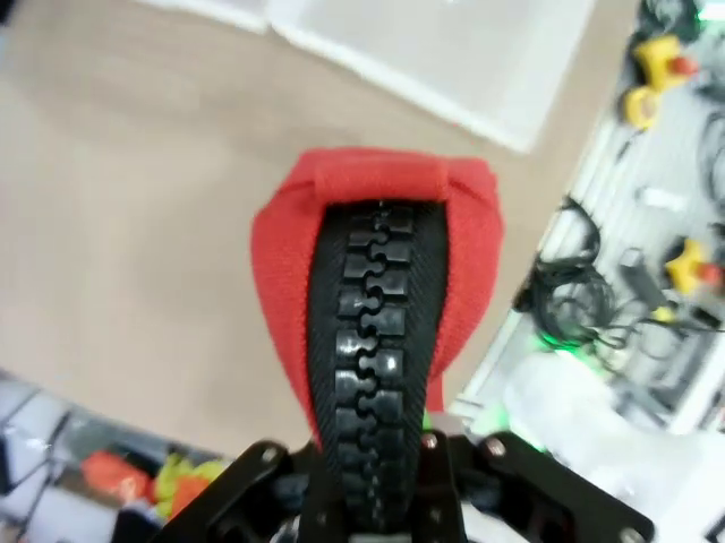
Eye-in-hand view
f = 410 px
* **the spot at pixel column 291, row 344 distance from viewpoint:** 8.5 centimeters
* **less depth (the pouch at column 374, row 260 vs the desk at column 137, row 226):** the pouch
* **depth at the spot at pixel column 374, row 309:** 7.6 centimeters
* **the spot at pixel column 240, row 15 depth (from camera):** 27.9 centimeters
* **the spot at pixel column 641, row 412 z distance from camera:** 73.7 centimeters
